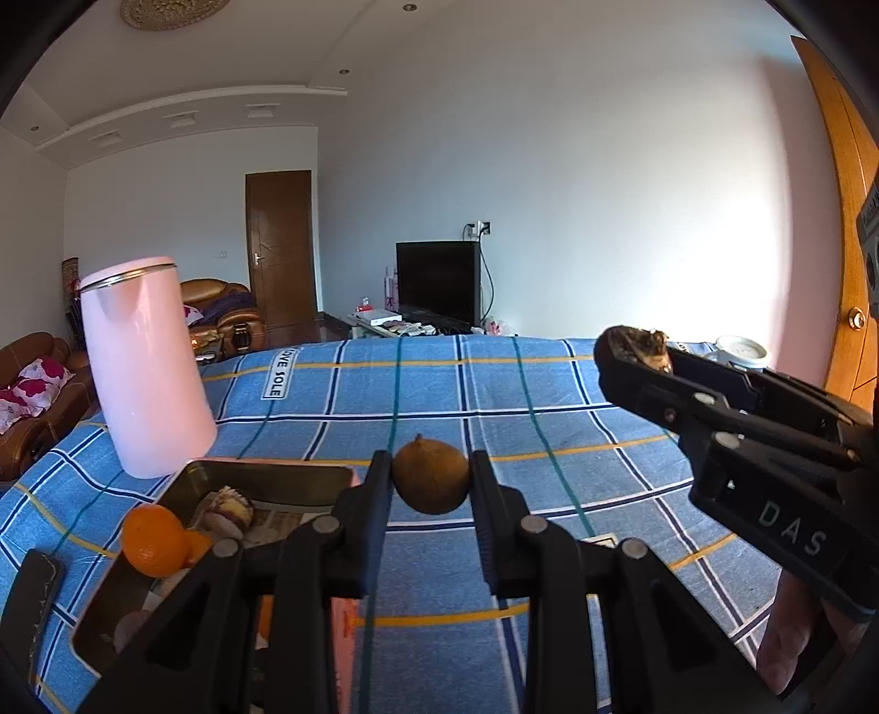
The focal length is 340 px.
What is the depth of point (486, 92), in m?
1.340
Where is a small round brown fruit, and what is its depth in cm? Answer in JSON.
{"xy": [432, 474], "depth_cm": 10.5}
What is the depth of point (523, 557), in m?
0.070
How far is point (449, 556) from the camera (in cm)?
20.2
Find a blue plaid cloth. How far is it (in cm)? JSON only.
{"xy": [446, 645], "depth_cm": 13.9}
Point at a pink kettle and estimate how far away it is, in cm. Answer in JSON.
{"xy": [148, 383], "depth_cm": 23.9}
